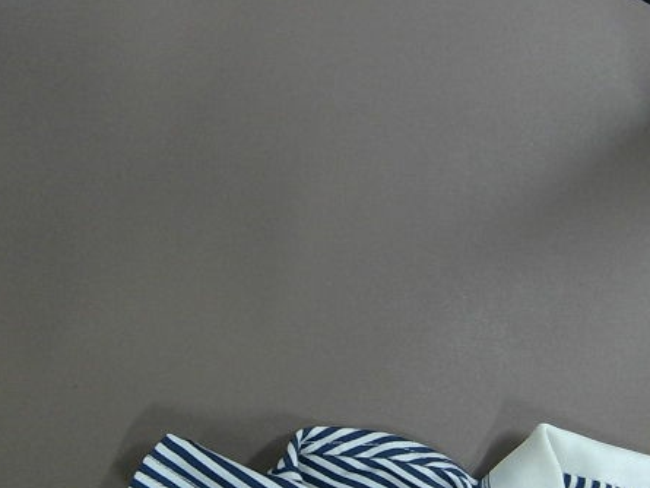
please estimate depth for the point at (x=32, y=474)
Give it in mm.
That's 252 mm.
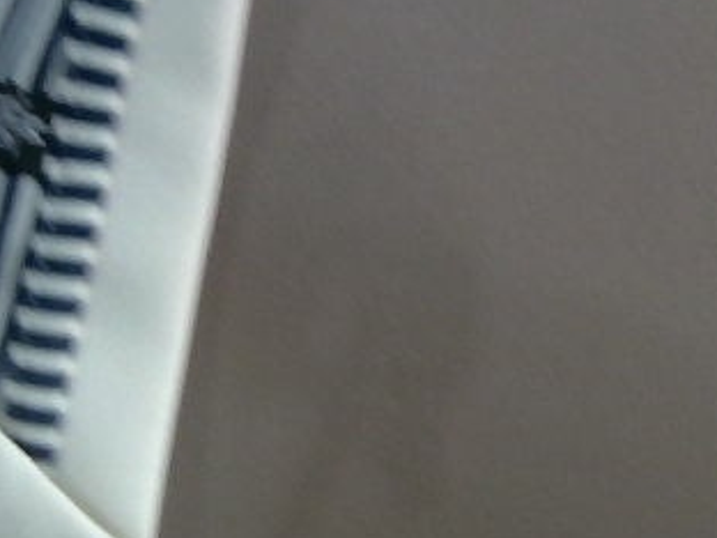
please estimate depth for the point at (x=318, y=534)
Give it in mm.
That's 225 mm.
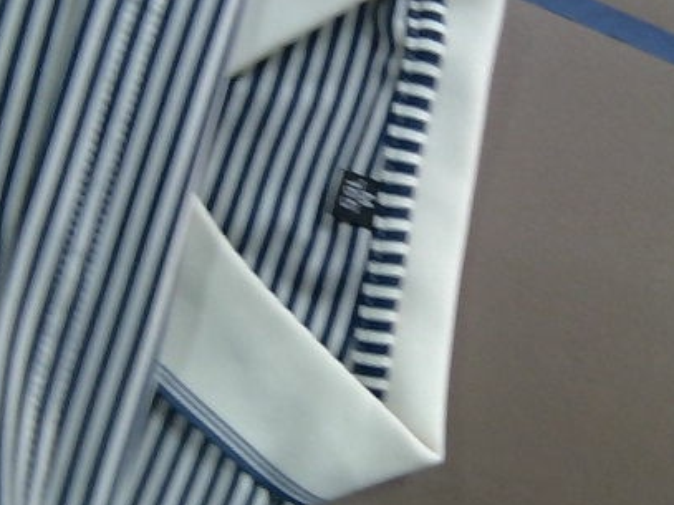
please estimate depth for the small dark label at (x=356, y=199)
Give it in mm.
That's 227 mm.
